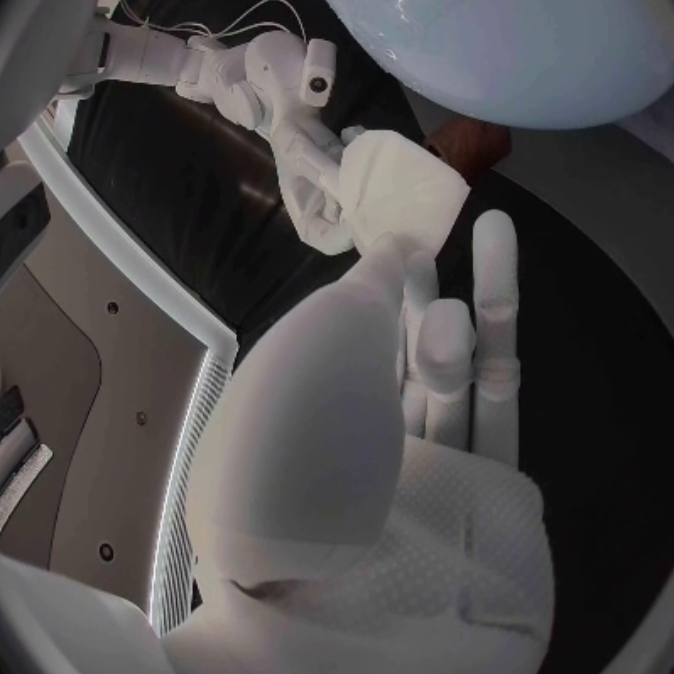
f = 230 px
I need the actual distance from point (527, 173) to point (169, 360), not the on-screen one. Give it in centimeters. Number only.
165.2
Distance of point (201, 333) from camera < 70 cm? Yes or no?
No
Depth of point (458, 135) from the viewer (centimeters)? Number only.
24.3
